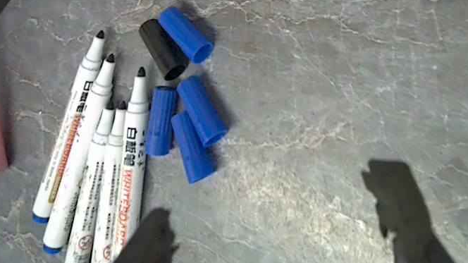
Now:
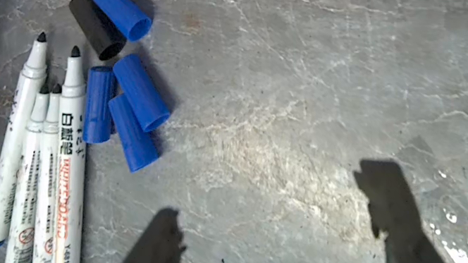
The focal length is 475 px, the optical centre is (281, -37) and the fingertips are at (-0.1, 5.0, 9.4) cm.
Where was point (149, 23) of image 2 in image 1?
[210, 48]
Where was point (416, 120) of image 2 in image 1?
[455, 142]
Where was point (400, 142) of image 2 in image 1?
[440, 162]
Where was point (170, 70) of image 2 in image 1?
[228, 91]
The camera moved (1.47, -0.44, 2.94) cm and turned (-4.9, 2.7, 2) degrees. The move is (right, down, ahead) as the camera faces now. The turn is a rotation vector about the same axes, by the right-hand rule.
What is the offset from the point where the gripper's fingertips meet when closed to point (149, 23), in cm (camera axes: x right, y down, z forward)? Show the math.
In image 1: (210, 48)
Lens distortion: small
With the camera's turn undone = (210, 48) rotated by (4.9, -2.7, -2) degrees = (190, 10)
Parallax in x = 190 - 149 = 41 px
Pixels from centre = 190 - 281 = -91 px
Depth = (focal length * move right - pixels from centre * move ahead) / parallax = (475 * 1.47 - (-91) * 2.94) / 41 = (698.25 - (-267.54)) / 41 = 965.79 / 41 = 23.6 cm
Right of the camera: about -6.6 cm
Down from the camera: about 2.8 cm
From the fingertips = (right, down, depth) - fingertips = (-6.6, 2.8, 23.6) - (-0.1, 5.0, 9.4) = (-6.5, -2.2, 14.2) cm
If I closed now, would that point be between the fingertips? no
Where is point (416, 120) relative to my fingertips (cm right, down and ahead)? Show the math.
In image 1: (455, 142)
Lens distortion: small
With the camera's turn undone = (455, 142) rotated by (4.9, -2.7, -2) degrees = (431, 89)
Parallax in y = 89 - 120 = -31 px
Pixels from centre = 89 - (-37) = 126 px
Depth = (focal length * move down - pixels from centre * move ahead) / parallax = (475 * (-0.44) - 126 * 2.94) / (-31) = (-209 - 370.44) / (-31) = -579.44 / (-31) = 18.7 cm
Right of the camera: about 5.3 cm
Down from the camera: about 5.8 cm
From the fingertips = (right, down, depth) - fingertips = (5.3, 5.8, 18.7) - (-0.1, 5.0, 9.4) = (5.4, 0.8, 9.3) cm
If I closed now, would that point be between the fingertips? no
